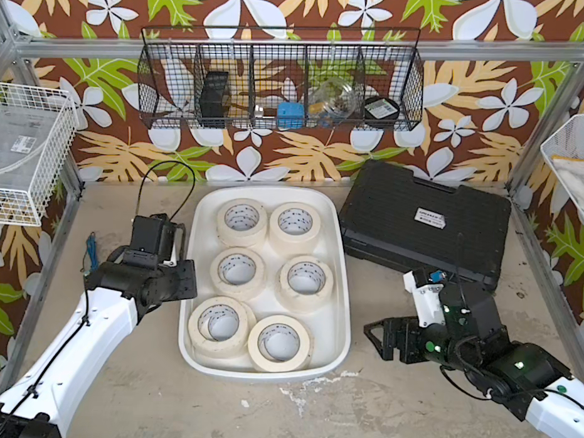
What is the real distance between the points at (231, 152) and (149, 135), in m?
0.21
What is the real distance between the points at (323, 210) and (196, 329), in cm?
41.3
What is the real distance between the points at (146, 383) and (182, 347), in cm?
12.5
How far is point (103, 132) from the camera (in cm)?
114.8
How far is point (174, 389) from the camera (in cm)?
88.4
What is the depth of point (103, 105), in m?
1.09
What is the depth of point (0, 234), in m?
0.94
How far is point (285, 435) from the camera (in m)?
0.83
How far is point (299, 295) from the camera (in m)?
0.93
